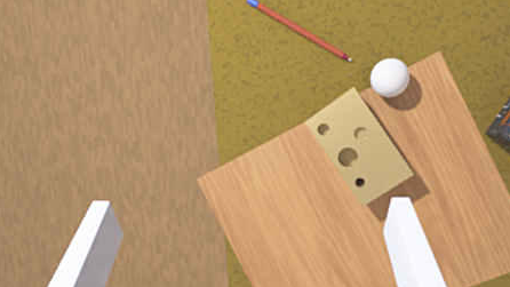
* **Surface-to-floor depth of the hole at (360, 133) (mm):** 6
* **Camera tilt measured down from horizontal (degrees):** 76
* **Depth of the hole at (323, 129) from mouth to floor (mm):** 12
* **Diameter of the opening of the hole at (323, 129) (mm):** 13
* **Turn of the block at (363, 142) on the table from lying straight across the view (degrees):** 54
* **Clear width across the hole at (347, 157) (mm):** 22
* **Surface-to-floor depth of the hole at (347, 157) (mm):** 21
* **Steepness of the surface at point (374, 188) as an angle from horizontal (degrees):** 0
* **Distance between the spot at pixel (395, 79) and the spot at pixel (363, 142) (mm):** 71
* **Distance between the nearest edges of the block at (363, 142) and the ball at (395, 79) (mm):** 16
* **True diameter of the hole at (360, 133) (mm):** 14
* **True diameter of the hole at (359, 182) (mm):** 11
